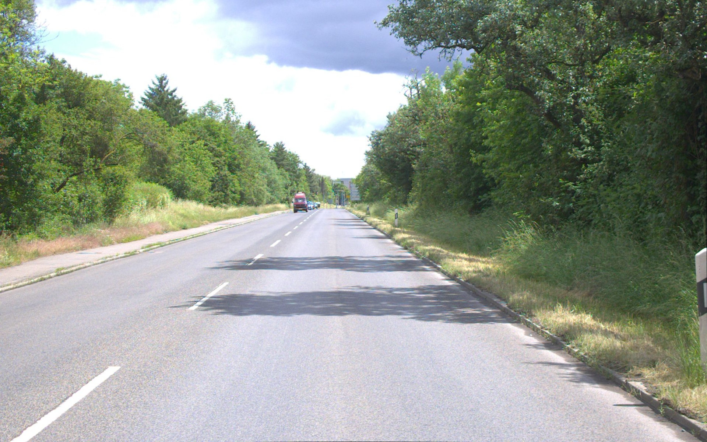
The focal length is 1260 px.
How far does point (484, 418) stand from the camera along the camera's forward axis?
350 inches

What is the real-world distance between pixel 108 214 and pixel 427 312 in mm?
36178

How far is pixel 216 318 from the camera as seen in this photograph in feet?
53.0

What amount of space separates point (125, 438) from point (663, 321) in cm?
989

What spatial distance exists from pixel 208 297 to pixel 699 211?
7674mm

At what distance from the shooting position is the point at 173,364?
11.7m

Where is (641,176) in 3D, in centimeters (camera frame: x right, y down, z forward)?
(618, -84, 2686)

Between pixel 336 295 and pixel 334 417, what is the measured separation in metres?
11.0

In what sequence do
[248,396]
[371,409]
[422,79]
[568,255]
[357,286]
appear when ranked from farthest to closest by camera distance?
[422,79] → [568,255] → [357,286] → [248,396] → [371,409]

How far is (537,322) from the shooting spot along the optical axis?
1528 cm

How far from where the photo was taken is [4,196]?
132 ft

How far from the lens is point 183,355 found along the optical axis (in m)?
12.3

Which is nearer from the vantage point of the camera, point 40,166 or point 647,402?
point 647,402

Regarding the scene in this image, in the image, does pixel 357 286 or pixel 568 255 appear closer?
pixel 357 286

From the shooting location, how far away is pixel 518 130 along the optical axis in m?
40.3

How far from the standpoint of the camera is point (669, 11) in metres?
16.8

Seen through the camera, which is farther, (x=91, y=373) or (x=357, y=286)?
(x=357, y=286)

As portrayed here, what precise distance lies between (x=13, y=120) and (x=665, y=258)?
90.2 feet

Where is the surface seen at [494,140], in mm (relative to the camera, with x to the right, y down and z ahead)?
(5721, -3031, 50473)

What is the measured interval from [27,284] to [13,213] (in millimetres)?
15902

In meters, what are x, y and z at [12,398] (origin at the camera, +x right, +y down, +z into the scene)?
(-2.62, 1.40, 9.75)

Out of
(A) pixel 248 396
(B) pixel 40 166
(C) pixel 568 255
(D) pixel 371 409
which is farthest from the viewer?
(B) pixel 40 166

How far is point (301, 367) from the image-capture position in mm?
11537
